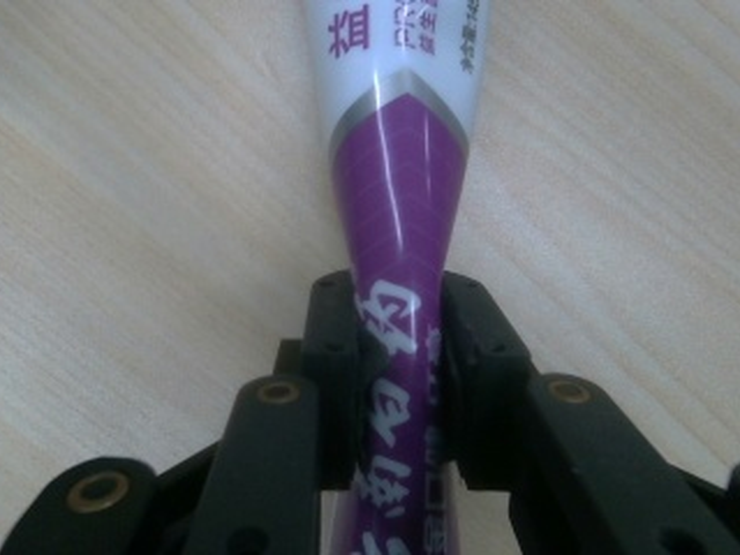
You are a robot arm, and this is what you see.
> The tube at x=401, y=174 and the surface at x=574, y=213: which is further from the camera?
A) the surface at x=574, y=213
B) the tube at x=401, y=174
A
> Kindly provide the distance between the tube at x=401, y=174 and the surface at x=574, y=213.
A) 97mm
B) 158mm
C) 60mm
C
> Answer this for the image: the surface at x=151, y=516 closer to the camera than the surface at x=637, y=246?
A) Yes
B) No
A
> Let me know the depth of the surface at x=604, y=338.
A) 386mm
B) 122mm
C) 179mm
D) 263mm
B
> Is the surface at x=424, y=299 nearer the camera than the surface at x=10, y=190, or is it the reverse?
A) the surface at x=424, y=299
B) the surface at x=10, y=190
A
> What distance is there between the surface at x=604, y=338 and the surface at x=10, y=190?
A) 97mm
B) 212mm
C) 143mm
C
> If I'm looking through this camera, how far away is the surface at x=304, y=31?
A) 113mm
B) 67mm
A
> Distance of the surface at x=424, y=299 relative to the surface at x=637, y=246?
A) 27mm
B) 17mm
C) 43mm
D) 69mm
D
